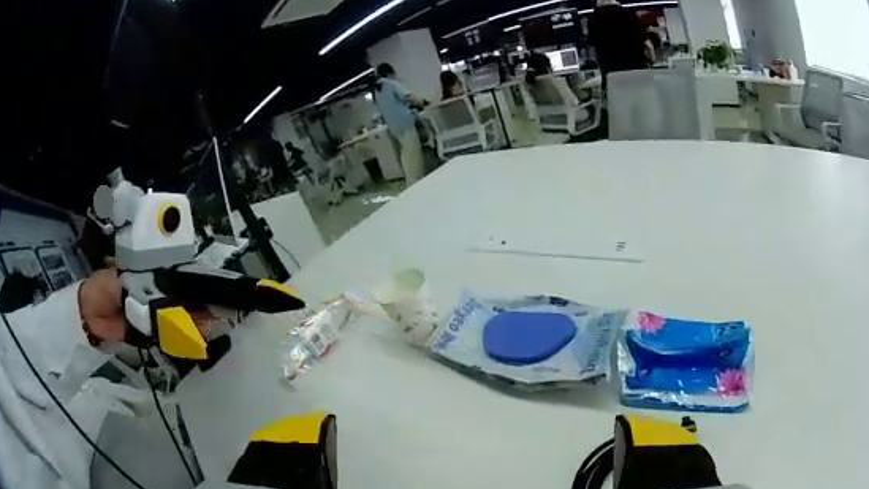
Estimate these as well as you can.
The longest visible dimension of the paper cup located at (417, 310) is 9 cm.
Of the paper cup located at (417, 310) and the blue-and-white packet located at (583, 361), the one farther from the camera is the paper cup.
